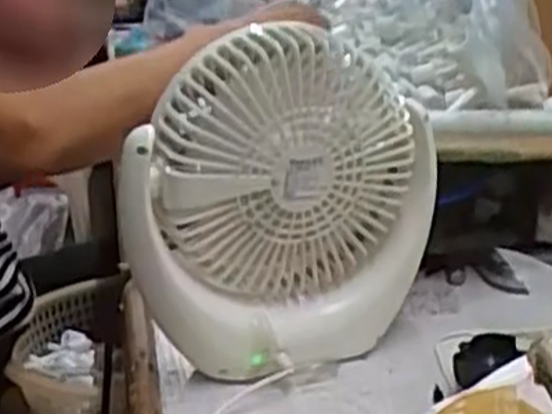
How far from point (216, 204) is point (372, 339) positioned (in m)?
0.158

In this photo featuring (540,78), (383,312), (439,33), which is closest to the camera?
(383,312)

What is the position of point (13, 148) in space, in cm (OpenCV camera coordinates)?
(-21.6, -4.8, 76.3)

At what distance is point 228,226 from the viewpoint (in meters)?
0.563

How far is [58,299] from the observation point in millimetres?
1125

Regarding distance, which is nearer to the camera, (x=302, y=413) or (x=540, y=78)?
(x=302, y=413)

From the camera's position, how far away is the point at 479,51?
29.14 inches

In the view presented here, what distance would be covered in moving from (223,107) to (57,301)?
65.9 centimetres

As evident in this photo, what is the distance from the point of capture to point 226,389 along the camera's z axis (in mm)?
572

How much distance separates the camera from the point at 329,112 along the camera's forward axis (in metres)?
0.555

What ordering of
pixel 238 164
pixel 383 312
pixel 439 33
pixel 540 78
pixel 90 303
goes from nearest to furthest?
pixel 238 164, pixel 383 312, pixel 540 78, pixel 439 33, pixel 90 303

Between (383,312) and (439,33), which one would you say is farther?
(439,33)

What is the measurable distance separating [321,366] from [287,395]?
0.034m

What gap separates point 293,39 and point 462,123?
0.186 m

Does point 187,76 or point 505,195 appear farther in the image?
point 505,195

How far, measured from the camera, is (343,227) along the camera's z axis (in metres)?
0.606

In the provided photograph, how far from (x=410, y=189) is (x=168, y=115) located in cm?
16.3

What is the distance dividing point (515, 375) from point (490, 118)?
0.273 m

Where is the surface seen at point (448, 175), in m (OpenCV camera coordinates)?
(0.149, -0.027, 0.802)

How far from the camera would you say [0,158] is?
0.795 meters

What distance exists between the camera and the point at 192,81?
54.5cm

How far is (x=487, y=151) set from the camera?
2.224 feet

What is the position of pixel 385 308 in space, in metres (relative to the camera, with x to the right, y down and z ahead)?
(0.073, 0.067, 0.618)
